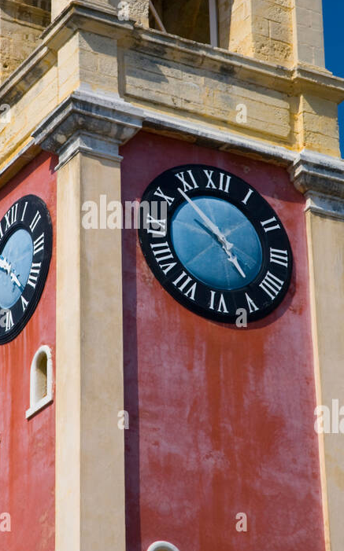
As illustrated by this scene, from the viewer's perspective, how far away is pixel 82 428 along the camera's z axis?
2718 cm

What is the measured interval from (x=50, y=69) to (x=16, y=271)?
302 cm

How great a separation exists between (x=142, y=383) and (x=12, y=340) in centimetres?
277

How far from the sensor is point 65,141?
2942cm

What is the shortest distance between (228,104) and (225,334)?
12.8ft

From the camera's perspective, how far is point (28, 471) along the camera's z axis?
2854cm

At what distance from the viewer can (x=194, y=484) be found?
2794 cm

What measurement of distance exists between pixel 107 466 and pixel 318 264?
5.27 meters

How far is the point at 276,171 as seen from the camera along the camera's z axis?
102 feet

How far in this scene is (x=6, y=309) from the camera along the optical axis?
3052cm

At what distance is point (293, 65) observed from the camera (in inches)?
1270

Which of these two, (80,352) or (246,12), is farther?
(246,12)

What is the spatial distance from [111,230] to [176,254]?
44.0 inches

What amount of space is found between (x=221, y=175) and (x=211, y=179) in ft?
0.71

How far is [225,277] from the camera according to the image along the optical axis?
1168 inches

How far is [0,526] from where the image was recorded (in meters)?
29.2

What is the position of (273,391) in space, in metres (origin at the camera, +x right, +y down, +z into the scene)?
(1.41, 1.62, 29.34)

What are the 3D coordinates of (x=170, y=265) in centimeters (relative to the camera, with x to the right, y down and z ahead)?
(-2, -14, 2924)

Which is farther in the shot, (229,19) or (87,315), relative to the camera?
(229,19)

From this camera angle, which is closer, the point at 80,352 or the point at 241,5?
the point at 80,352

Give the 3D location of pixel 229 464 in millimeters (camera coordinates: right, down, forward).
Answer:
(774, 2556, 28366)
